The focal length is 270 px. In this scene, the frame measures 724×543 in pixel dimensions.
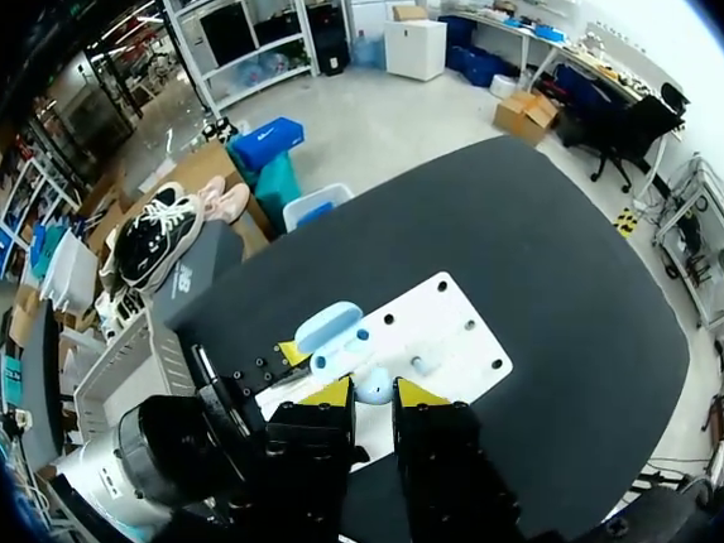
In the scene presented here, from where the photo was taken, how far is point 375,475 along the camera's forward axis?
246mm

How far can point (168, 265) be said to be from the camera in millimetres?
554

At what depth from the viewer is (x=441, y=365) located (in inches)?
11.36

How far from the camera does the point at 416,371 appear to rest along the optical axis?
29.0 cm

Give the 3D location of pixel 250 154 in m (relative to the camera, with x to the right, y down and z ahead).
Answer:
(-0.520, -0.544, 1.079)

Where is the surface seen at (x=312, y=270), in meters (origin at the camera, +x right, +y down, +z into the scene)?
(-0.070, -0.001, 0.376)

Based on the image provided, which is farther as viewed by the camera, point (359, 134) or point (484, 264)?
point (359, 134)

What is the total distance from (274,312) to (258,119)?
241.5cm

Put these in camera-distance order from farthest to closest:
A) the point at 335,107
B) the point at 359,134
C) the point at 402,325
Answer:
the point at 335,107 → the point at 359,134 → the point at 402,325

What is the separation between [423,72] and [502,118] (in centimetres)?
92.7

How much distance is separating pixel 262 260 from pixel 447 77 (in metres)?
2.768

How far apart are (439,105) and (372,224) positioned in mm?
2002

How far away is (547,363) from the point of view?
274 millimetres

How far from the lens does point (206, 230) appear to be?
61.4 centimetres

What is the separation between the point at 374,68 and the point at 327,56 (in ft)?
1.735

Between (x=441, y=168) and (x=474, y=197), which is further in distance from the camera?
(x=441, y=168)

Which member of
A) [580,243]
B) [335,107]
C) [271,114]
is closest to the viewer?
[580,243]

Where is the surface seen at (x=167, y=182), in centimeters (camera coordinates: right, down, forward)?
(-93.6, -43.1, 97.7)

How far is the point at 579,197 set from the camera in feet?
1.256

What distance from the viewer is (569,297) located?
1.006ft

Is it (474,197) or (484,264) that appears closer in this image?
(484,264)

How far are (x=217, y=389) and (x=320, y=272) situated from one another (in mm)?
238

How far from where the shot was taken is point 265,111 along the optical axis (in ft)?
6.932
